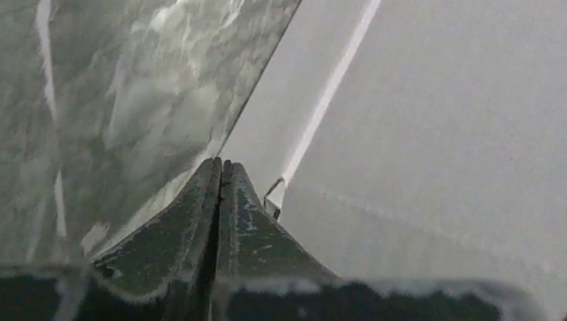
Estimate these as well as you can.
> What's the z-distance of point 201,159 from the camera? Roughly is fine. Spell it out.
Sixteen centimetres.
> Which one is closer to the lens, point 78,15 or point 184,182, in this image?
Point 78,15.
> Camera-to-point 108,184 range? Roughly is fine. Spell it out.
Thirteen centimetres.
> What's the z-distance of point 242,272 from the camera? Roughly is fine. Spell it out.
Eight centimetres.
